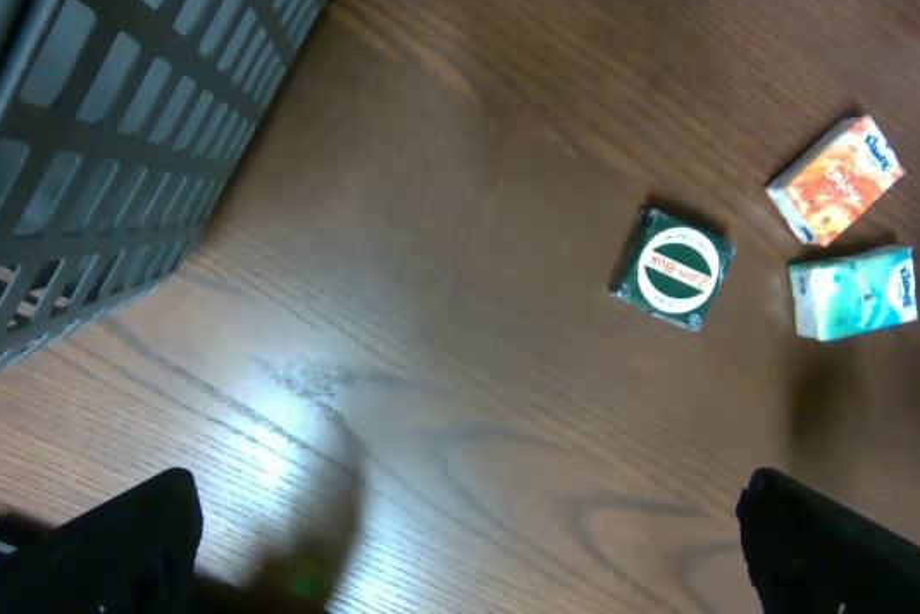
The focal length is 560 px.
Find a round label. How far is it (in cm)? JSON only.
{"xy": [677, 261], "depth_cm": 36.2}
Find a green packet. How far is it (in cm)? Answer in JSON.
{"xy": [853, 292], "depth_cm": 36.7}
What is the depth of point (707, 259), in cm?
36.3
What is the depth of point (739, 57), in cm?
37.5
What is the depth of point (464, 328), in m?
0.38
